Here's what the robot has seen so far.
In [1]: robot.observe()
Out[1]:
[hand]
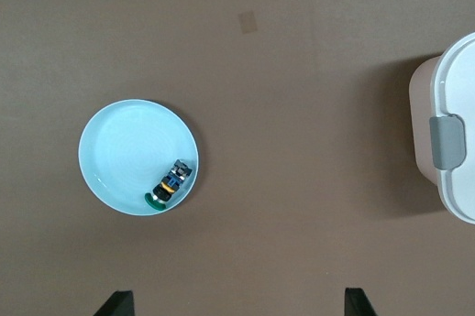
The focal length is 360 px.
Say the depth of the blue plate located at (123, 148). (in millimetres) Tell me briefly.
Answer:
About 566 mm from the camera.
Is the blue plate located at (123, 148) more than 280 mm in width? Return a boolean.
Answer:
false
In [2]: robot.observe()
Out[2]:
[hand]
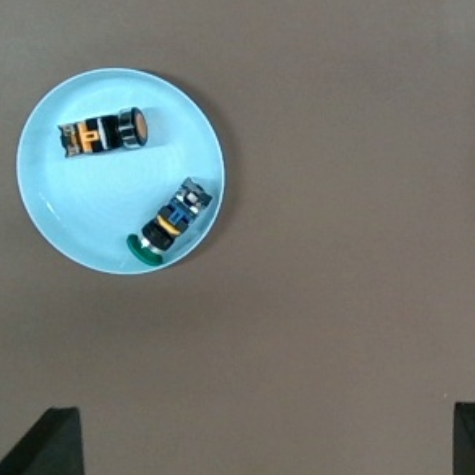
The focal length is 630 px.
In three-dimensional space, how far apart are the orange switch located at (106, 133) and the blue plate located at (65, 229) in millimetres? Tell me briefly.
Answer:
Looks like 118 mm.
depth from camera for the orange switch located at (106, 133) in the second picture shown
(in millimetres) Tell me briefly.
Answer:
It's roughly 526 mm from the lens.
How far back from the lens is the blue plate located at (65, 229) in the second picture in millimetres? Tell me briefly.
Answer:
584 mm.
